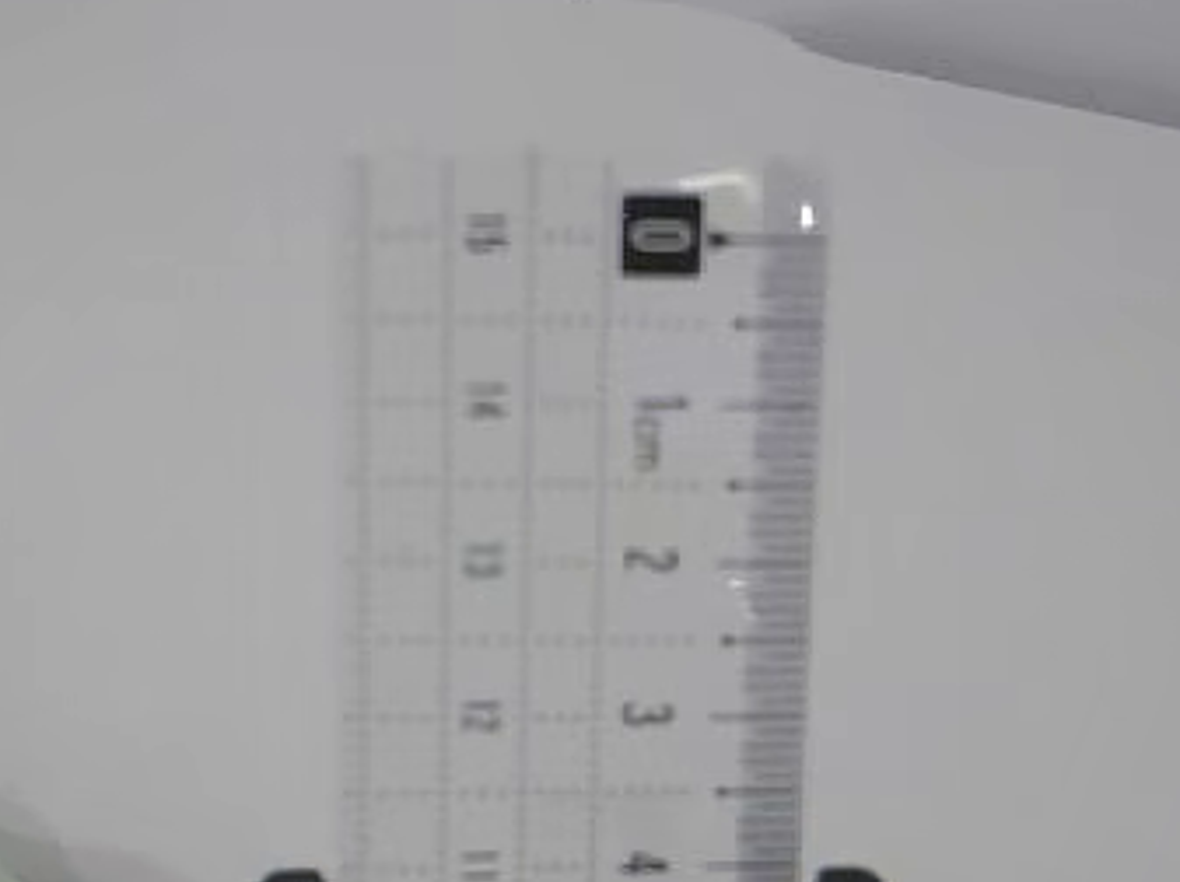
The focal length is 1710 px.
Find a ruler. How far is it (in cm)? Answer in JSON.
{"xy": [586, 344], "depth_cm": 11.2}
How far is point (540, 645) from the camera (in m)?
0.116
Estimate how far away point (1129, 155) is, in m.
0.716
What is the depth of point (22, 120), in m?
0.757
